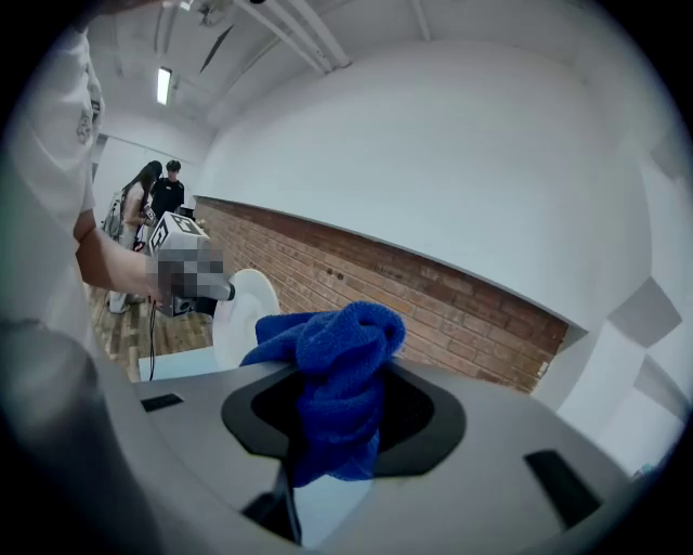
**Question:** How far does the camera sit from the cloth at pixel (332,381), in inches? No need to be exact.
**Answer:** 3 in.

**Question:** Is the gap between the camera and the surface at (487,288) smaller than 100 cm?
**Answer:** Yes.

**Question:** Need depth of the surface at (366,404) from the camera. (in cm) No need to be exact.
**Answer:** 7 cm.

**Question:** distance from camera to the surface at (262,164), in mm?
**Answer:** 1078 mm.

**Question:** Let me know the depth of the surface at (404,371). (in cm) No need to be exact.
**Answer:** 8 cm.

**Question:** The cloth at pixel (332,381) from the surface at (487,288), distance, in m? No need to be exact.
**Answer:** 0.71 m.

